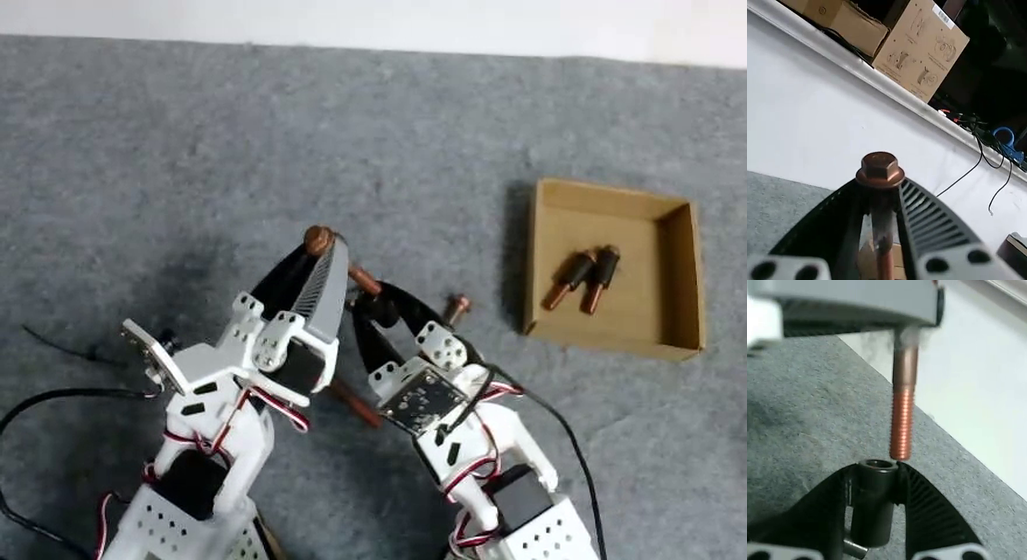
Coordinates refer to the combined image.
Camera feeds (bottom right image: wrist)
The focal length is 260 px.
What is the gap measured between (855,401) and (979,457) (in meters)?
0.238

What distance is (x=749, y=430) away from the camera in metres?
0.265

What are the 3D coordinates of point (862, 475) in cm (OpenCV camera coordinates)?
(-1.0, 2.3, 10.8)

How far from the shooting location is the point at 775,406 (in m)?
0.311

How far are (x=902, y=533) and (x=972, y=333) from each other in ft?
1.082

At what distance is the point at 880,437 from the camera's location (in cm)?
36.8

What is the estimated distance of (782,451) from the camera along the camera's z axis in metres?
0.265

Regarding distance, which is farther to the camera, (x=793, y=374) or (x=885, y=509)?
(x=793, y=374)

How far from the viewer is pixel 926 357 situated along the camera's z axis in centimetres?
48.1

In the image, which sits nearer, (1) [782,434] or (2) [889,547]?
(2) [889,547]

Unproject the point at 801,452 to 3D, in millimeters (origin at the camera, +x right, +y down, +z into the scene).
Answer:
(-89, 34, 275)

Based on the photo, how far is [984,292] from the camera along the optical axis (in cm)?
40.6

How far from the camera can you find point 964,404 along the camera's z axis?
1.508 ft

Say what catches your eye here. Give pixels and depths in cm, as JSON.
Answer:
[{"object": "dark sleeve", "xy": [874, 504], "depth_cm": 10.9}]

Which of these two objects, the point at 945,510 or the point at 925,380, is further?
the point at 925,380

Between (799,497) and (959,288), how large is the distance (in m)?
0.392

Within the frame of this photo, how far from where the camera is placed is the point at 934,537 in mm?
82

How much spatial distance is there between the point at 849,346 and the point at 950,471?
347mm
